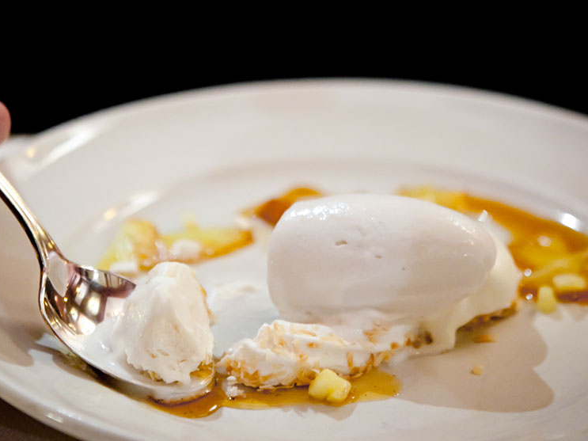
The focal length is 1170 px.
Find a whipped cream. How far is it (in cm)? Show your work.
Position in the image: (166, 325)
Endpoints: (165, 382), (168, 260)
Size in pixels = √((168 − 165)² + (382 − 260)²) = 122 px
True size ≈ 3.4 cm
Distance = focal length × true size ÷ size in pixels = 1170 × 3.4 ÷ 122 = 32.6 cm
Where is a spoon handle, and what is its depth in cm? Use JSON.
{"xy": [4, 192], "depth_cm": 36.1}
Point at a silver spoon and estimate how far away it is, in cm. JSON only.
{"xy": [77, 294], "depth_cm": 35.6}
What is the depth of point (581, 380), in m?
0.330
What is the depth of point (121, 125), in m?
0.476
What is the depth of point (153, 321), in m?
0.322
